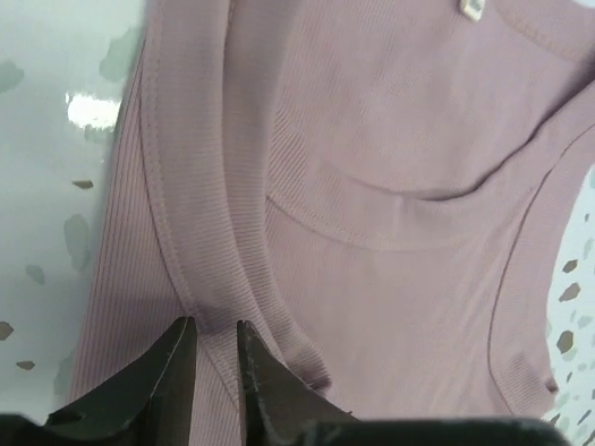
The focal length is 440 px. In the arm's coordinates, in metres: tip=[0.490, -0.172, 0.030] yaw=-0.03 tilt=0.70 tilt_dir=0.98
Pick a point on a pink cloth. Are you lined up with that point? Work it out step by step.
Pink cloth: pixel (351, 165)
Spot straight below the gripper: (204, 315)
Offset right in the image ≈ 0.062 m
Offset up in the image ≈ 0.052 m
Image right, in the arm's axes = (cos(yaw), sin(yaw)) = (cos(-0.03), sin(-0.03)) = (1.000, -0.030)
Image up, in the arm's axes = (-sin(yaw), cos(yaw)) = (0.030, 1.000)
Move = offset right × image right + offset up × image up = 0.062 × (1.000, -0.030) + 0.052 × (0.030, 1.000) = (0.064, 0.050) m
Goal = tip + move = (0.490, -0.172) + (0.064, 0.050) = (0.554, -0.122) m
Length of the move = √(0.064² + 0.050²) = 0.081 m
Lined up (within 0.02 m)? 0.081 ≥ 0.02, so no
